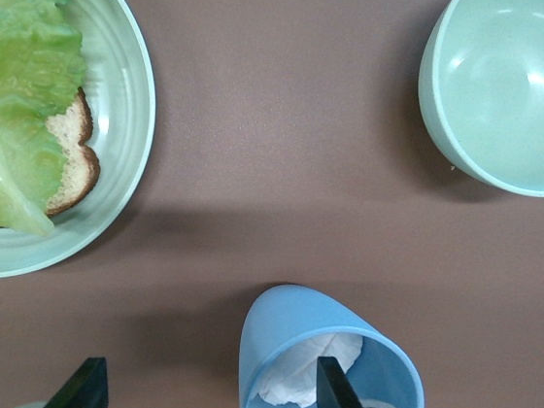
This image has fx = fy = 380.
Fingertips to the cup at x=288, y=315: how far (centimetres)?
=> 4.6 centimetres
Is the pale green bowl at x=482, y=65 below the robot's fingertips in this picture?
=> no
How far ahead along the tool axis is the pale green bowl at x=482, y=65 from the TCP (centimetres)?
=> 8.5 centimetres
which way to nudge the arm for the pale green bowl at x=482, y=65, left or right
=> right
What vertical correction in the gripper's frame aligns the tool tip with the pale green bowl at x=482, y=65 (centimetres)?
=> up 15.6 centimetres
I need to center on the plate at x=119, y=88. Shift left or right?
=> left
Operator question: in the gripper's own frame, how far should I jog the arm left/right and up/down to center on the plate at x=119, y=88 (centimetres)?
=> left 5.9 centimetres; up 13.8 centimetres
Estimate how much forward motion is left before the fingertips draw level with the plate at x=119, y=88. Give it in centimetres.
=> 7.3 centimetres
